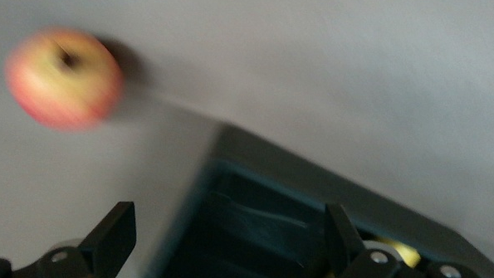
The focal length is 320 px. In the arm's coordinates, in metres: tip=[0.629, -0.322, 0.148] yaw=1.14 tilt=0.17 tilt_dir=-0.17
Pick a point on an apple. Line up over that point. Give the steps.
Apple: at (63, 78)
Spot straight below the gripper: (231, 158)
Error right in the image ≈ -0.114 m
Error up in the image ≈ 0.062 m
Image right, in the arm's axes = (cos(yaw), sin(yaw)) = (cos(1.14), sin(1.14)) = (0.418, 0.909)
Image up, in the arm's axes = (-sin(yaw), cos(yaw)) = (-0.909, 0.418)
Move = error right × image right + error up × image up = -0.114 × (0.418, 0.909) + 0.062 × (-0.909, 0.418) = (-0.104, -0.078) m
New position = tip + move = (0.629, -0.322) + (-0.104, -0.078) = (0.525, -0.400) m
Distance to move = √((-0.104)² + (-0.078)²) = 0.130 m
Already lined up (within 0.02 m)? 0.130 ≥ 0.02, so no
